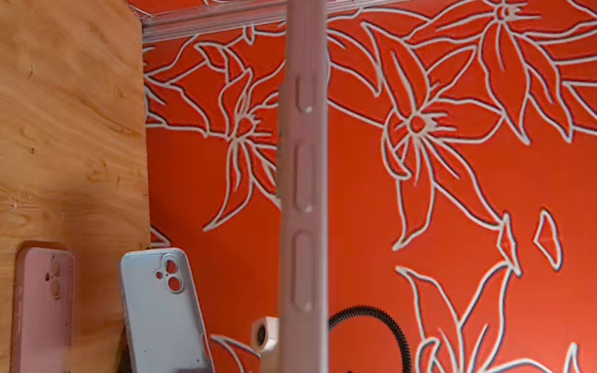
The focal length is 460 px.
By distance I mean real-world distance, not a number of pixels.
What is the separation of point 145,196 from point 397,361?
46.1cm

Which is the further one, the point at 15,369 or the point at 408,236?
the point at 408,236

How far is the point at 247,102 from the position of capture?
2.684 feet

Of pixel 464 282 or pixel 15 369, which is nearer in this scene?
pixel 15 369

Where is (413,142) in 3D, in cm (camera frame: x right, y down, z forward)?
(19.6, -7.3, 78.3)

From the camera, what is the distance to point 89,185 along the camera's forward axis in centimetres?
54.9

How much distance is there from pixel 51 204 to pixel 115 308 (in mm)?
172

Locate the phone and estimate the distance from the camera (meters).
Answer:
(304,153), 0.079 meters

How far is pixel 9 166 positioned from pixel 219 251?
41.6 cm

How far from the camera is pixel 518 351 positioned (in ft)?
2.39

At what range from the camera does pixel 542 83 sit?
0.78 metres

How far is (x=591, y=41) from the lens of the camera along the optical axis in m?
0.78

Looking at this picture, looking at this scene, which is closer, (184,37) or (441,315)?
(441,315)

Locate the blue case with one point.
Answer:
(167, 337)

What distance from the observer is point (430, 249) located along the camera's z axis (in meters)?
0.76

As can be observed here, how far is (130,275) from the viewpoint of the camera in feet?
1.38

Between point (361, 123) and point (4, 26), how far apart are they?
541mm

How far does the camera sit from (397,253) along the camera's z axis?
2.500ft

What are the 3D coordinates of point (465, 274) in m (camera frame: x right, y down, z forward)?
(0.265, 0.127, 0.748)
